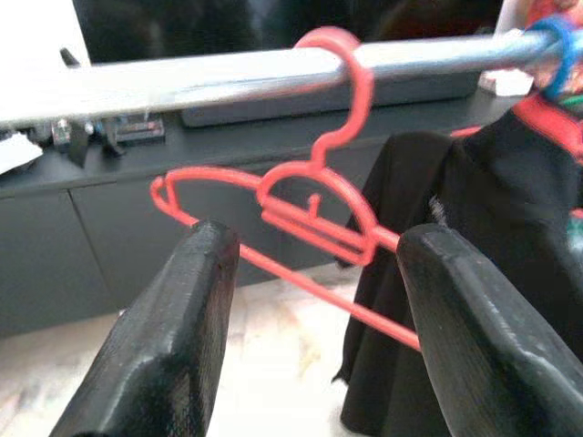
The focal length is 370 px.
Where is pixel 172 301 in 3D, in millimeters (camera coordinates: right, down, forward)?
(-21, 14, 62)

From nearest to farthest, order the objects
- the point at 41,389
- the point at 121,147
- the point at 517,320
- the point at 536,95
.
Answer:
the point at 517,320 < the point at 536,95 < the point at 121,147 < the point at 41,389

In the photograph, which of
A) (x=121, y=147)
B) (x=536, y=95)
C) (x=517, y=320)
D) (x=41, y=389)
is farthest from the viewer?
(x=41, y=389)

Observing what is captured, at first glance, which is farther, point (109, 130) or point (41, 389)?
point (41, 389)

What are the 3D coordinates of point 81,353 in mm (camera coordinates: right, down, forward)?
(-567, 363, 976)

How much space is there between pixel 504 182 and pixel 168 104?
0.232 m

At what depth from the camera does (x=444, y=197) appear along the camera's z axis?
341 millimetres

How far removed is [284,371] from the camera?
94.5 cm

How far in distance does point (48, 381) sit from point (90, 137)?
62.5 centimetres

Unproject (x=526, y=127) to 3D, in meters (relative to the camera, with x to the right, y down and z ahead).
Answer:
(0.158, -0.060, 0.255)

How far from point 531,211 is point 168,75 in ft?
0.803

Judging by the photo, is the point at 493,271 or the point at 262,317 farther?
the point at 262,317

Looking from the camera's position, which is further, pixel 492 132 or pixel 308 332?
pixel 308 332

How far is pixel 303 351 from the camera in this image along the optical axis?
98.8cm

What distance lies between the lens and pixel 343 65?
0.181 meters

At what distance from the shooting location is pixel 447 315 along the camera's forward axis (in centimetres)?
7.3

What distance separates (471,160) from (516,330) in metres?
0.269

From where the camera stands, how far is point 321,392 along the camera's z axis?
903 millimetres

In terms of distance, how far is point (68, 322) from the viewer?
78.8 cm

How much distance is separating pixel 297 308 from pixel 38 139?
760mm

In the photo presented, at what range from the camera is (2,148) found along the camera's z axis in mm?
653

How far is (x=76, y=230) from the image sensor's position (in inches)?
26.64

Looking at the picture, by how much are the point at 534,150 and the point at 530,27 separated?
0.257 feet
